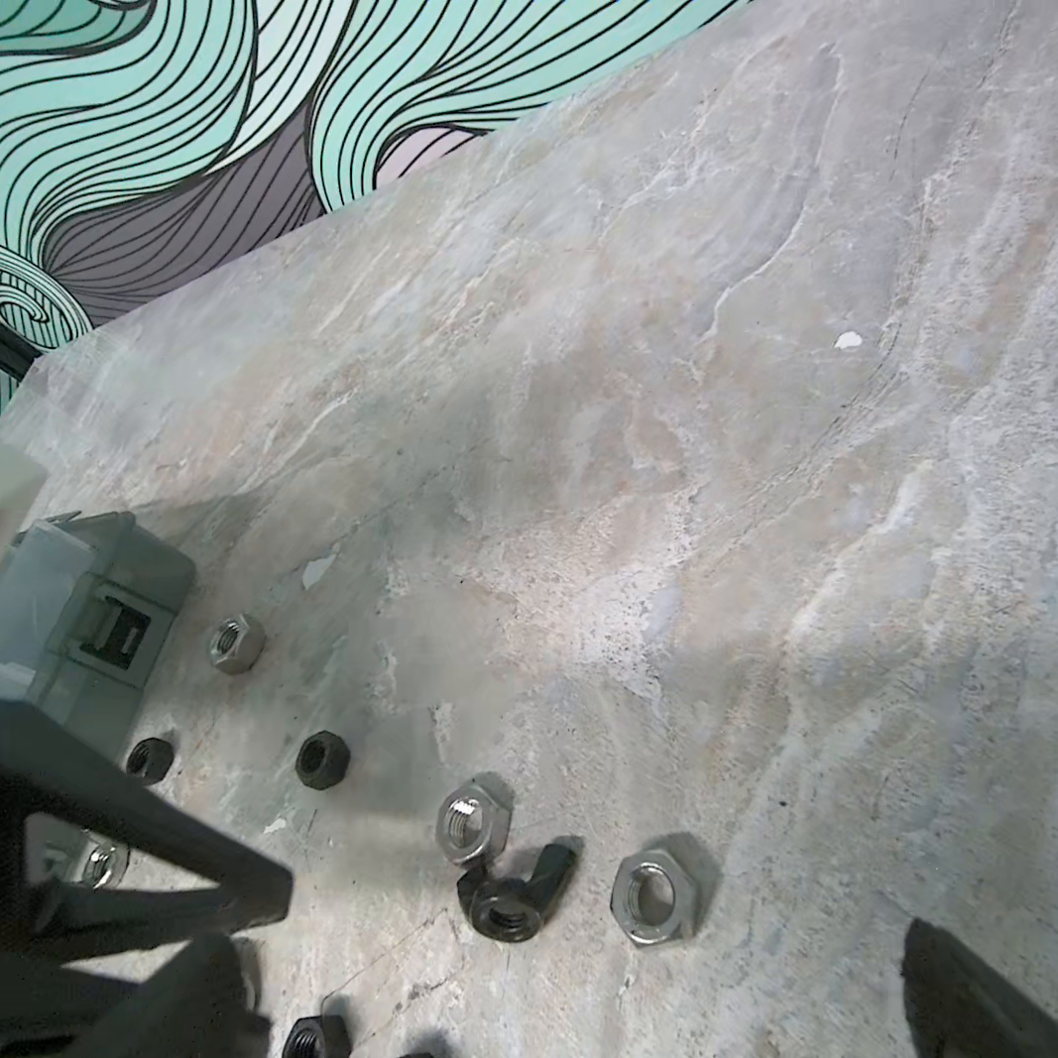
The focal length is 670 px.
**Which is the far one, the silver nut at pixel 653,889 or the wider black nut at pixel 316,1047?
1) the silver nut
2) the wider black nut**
2)

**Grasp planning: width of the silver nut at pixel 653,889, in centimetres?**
2.3 cm

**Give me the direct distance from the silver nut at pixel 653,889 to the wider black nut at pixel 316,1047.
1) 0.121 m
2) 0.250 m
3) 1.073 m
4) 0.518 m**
1)

